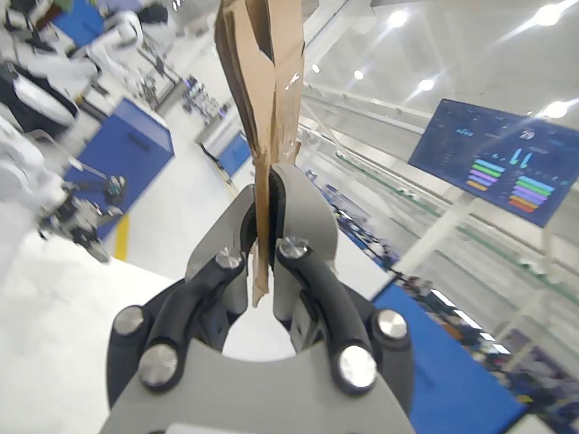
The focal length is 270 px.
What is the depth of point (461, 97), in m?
4.129
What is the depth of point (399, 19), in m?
4.334
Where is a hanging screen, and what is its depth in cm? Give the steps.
Position in the image: (507, 159)
Endpoints: (480, 198), (520, 115)
Apparent span = sqrt((520 - 480)**2 + (198 - 115)**2) = 92 px
True span ~ 87.4 cm
Distance from the camera = focal length * true span / apparent span = 270 * 87.4 / 92 = 256.5 cm
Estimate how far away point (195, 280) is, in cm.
7.8
